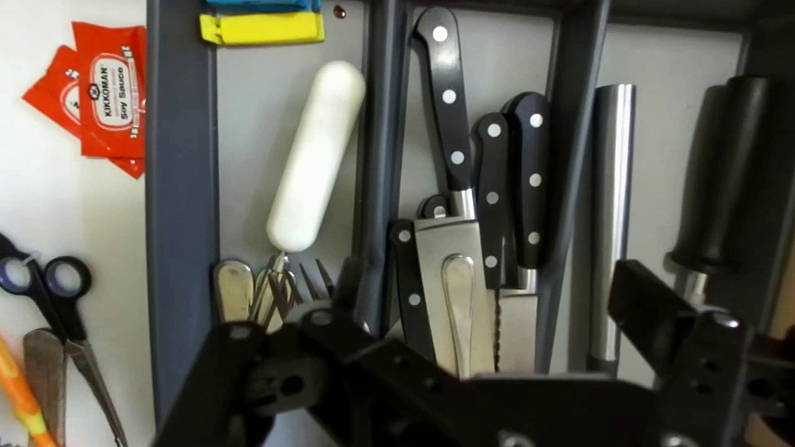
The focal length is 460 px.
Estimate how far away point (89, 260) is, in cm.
29.9
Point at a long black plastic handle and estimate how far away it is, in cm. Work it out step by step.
Pixel: (699, 252)
Endpoints: (695, 270), (749, 76)
Size in pixels = √((749 - 695)² + (270 - 76)²) = 201 px
True size ≈ 11.2 cm
Depth = focal length · true size / size in pixels = 460 · 11.2 / 201 = 25.6 cm
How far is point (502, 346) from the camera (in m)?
0.285
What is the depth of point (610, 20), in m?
0.258
